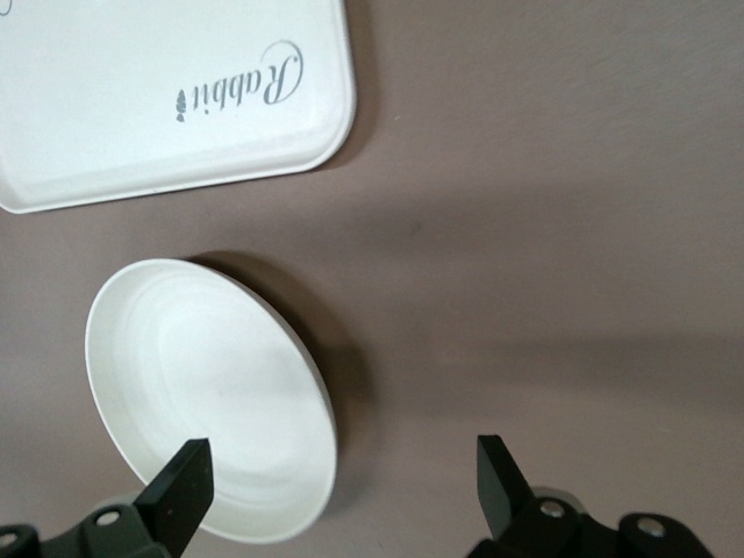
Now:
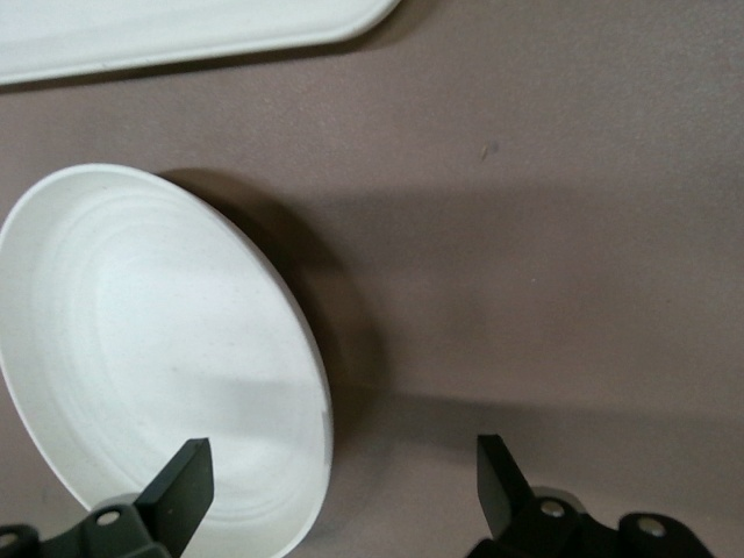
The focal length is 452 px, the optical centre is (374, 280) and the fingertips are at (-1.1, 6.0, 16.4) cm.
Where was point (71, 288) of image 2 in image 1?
[139, 341]
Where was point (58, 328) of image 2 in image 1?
[132, 371]
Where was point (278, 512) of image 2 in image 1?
[302, 493]
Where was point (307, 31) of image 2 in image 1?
[287, 164]
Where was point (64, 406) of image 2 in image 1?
[142, 429]
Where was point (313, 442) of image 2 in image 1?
[323, 438]
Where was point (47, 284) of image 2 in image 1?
[122, 340]
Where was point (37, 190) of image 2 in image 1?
[114, 279]
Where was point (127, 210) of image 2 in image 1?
[175, 284]
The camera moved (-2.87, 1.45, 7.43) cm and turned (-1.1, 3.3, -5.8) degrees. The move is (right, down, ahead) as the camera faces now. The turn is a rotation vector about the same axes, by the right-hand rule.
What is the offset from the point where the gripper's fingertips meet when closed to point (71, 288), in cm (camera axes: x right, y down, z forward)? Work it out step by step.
Match in image 1: (139, 341)
Lens distortion: small
With the camera's turn undone = (139, 341) rotated by (1.1, -3.3, 5.8) degrees = (101, 308)
Disparity in x = 101 − 71 = 30 px
Pixels from centre = 101 − 374 = -273 px
Depth = (focal length × move right − pixels from centre × move ahead) ÷ disparity = (452 × (-2.87) − (-273) × 7.43) ÷ 30 = (-1297.24 − (-2028.39)) ÷ 30 = 731.15 ÷ 30 = 24.4 cm
Right of the camera ≈ -16.6 cm
Down from the camera ≈ 0.4 cm
From the fingertips = (right, down, depth) − fingertips = (-16.6, 0.4, 24.4) − (-1.1, 6.0, 16.4) = (-15.5, -5.6, 8.0) cm
Between the fingers? no
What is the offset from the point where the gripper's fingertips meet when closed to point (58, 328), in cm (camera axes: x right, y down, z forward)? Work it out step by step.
Match in image 1: (132, 371)
Lens distortion: small
With the camera's turn undone = (132, 371) rotated by (1.1, -3.3, 5.8) degrees = (90, 338)
Disparity in x = 90 − 58 = 32 px
Pixels from centre = 90 − 374 = -284 px
Depth = (focal length × move right − pixels from centre × move ahead) ÷ disparity = (452 × (-2.87) − (-284) × 7.43) ÷ 32 = (-1297.24 − (-2110.12)) ÷ 32 = 812.88 ÷ 32 = 25.4 cm
Right of the camera ≈ -18.1 cm
Down from the camera ≈ 2.7 cm
From the fingertips = (right, down, depth) − fingertips = (-18.1, 2.7, 25.4) − (-1.1, 6.0, 16.4) = (-17.0, -3.3, 9.0) cm
Between the fingers? no
